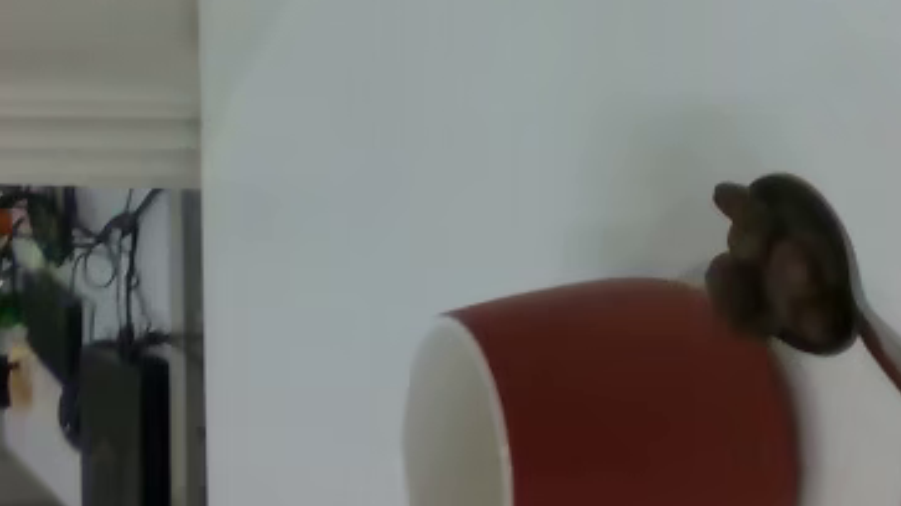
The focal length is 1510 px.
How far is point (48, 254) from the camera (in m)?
2.101
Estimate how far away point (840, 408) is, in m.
0.392
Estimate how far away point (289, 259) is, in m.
0.837
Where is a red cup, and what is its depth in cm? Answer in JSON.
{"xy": [601, 442], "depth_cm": 37.6}
